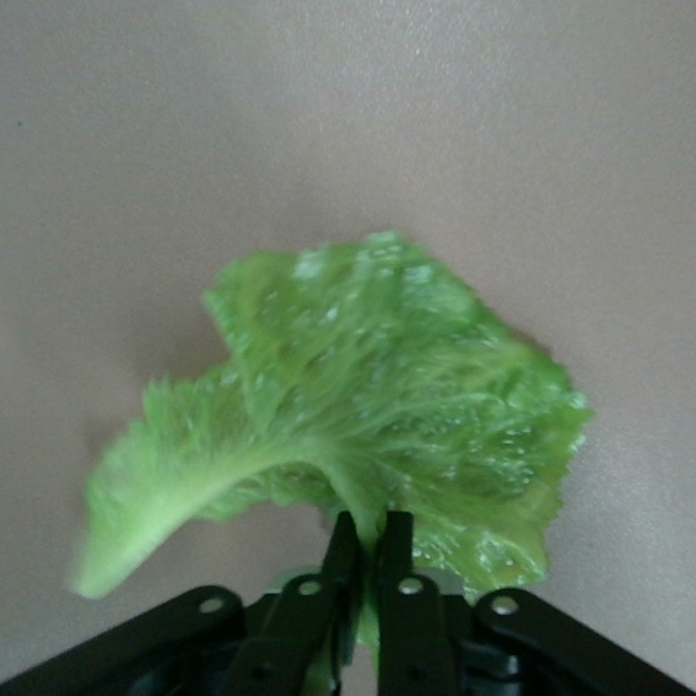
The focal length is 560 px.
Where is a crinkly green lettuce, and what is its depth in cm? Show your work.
Location: (361, 421)
Opposite edges: (142, 415), (590, 414)
Apparent span = √((590 − 142)² + (415 − 414)²) = 448 px
True span ≈ 12.6 cm
Distance from the camera = focal length × true span / apparent span = 560 × 12.6 / 448 = 15.8 cm
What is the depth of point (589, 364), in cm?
17.3
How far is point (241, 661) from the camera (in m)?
0.090
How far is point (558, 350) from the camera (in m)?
0.171
